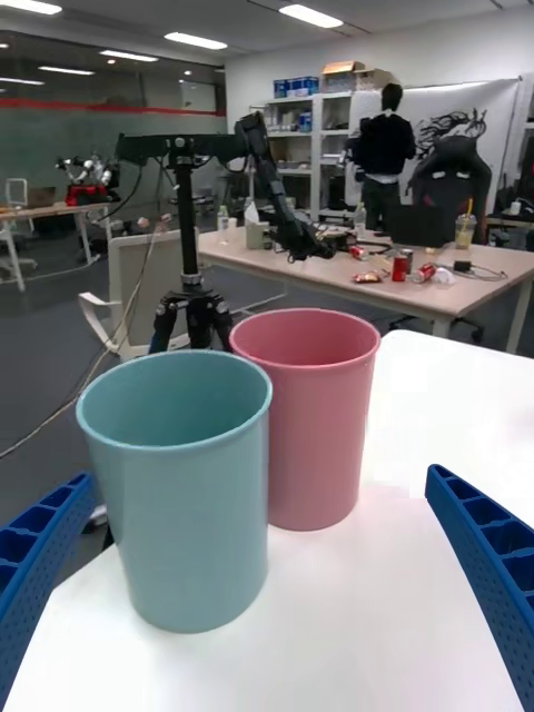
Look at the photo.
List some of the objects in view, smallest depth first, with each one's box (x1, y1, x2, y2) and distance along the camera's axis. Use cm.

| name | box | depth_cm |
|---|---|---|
| teal plastic cup | [77, 350, 271, 633] | 47.4 |
| pink plastic cup | [230, 308, 380, 531] | 56.1 |
| black tripod | [149, 151, 233, 354] | 95.7 |
| red soda can | [392, 255, 408, 281] | 170.1 |
| red soda can | [412, 263, 436, 284] | 173.4 |
| white chair | [79, 230, 189, 360] | 190.1 |
| red soda can | [349, 246, 365, 259] | 210.7 |
| black laptop | [387, 205, 455, 248] | 224.4 |
| plastic bottle | [217, 205, 229, 231] | 252.2 |
| black office chair | [389, 136, 492, 344] | 294.6 |
| white shelf | [322, 91, 353, 100] | 643.5 |
| white shelf | [322, 129, 349, 137] | 672.1 |
| white shelf | [320, 158, 339, 166] | 706.3 |
| white shelf | [253, 167, 312, 176] | 743.6 |
| white shelf | [319, 208, 354, 218] | 745.5 |

